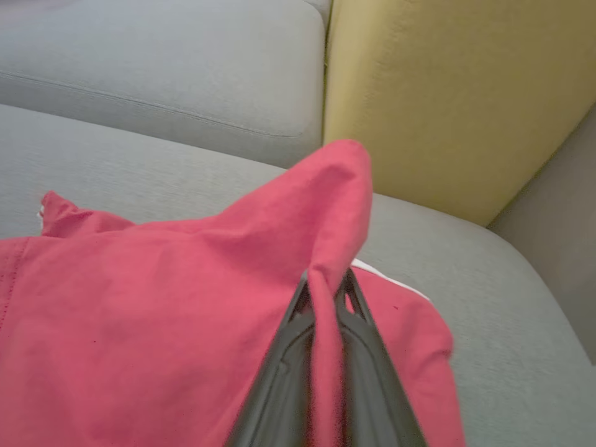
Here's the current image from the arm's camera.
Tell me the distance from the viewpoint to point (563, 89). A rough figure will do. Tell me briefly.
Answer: About 32 centimetres from the camera.
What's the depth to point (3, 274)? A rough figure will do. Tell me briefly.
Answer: Somewhere near 19 centimetres.
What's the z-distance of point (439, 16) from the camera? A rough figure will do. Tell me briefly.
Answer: 31 centimetres from the camera.
